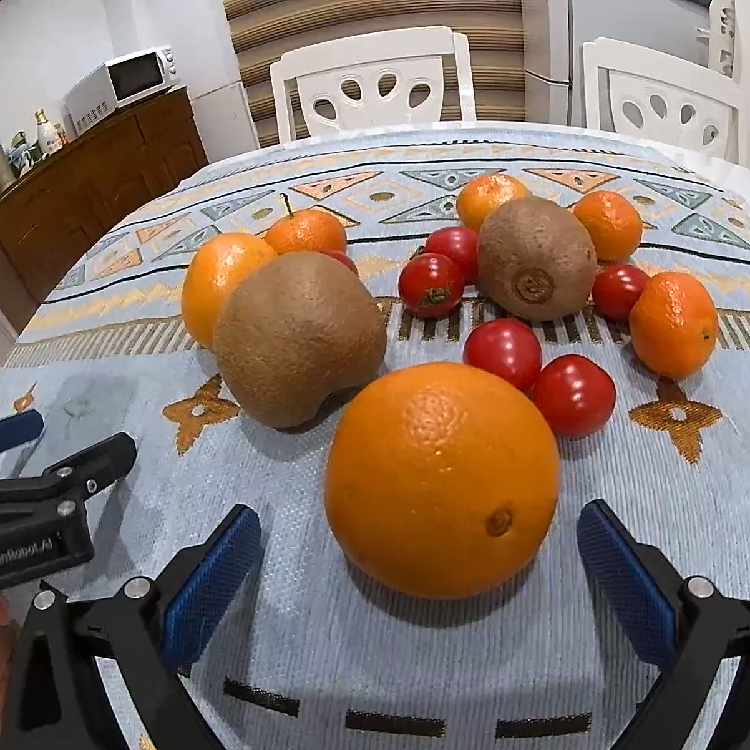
Along the camera's viewing axis, the big orange at (444, 466) is 73mm out.
Width-wise, the big orange at (444, 466) comes in at 53mm.
